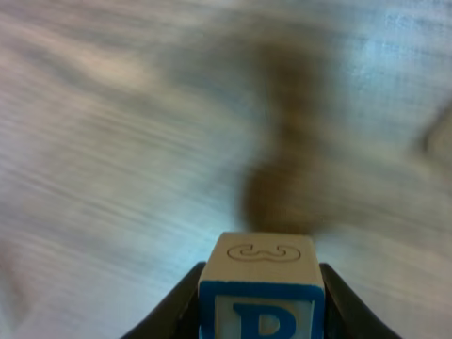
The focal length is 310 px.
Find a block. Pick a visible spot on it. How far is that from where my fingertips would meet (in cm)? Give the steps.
Where the fingertips would meet: pixel (260, 280), depth ≈ 9.5 cm
Block: pixel (260, 282), depth ≈ 7.2 cm
Ahead = object depth − fingertip depth = 7.2 − 9.5 = -2.3 cm
Right of the fingertips ≈ 0.0 cm
Down from the fingertips ≈ -0.8 cm
Straight-line distance = √(ahead² + right² + down²) = √((-2.3)² + 0.0² + (-0.8)²) = 2.4 cm
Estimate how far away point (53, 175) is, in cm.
11.7
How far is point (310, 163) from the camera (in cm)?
10.4
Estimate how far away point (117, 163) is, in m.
0.11
